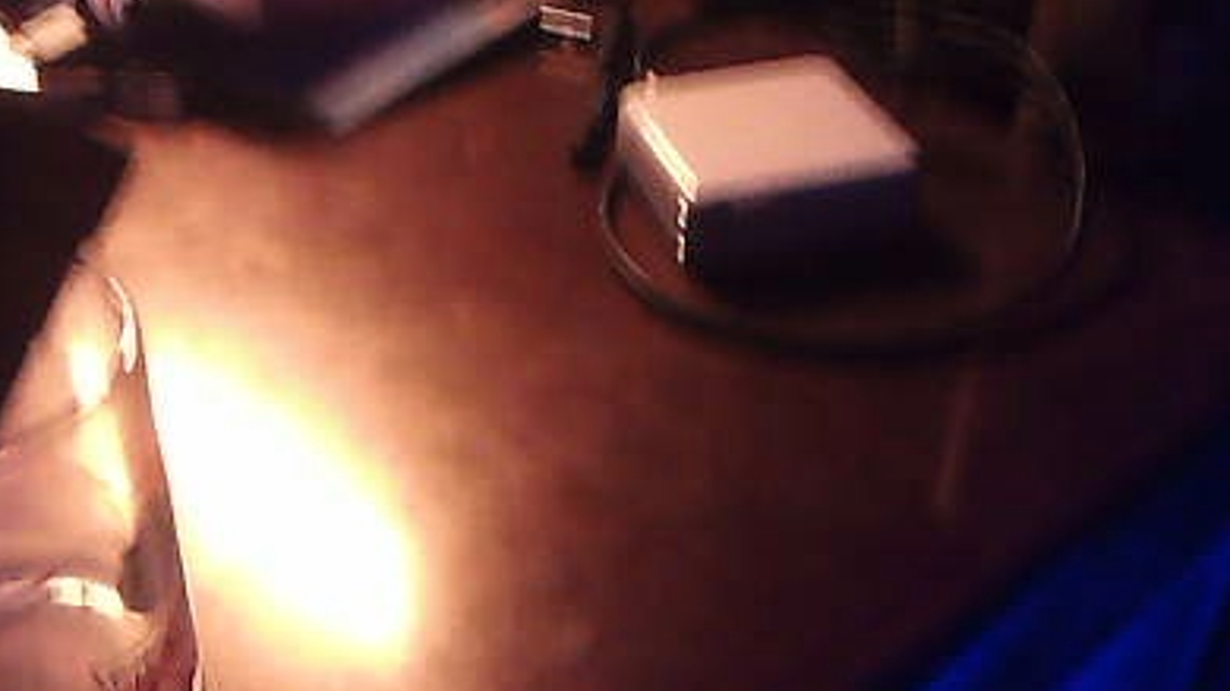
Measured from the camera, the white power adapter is 44.8 cm away.
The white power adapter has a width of 8.8 cm.
